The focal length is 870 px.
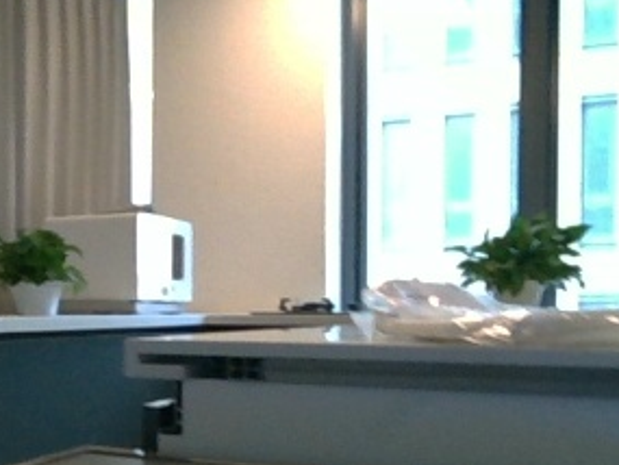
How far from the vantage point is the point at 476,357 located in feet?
2.69

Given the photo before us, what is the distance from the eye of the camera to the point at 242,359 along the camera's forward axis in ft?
2.91

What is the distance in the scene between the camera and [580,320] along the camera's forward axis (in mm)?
856

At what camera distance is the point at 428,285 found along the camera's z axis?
3.363 feet

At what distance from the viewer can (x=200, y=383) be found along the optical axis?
0.89 metres
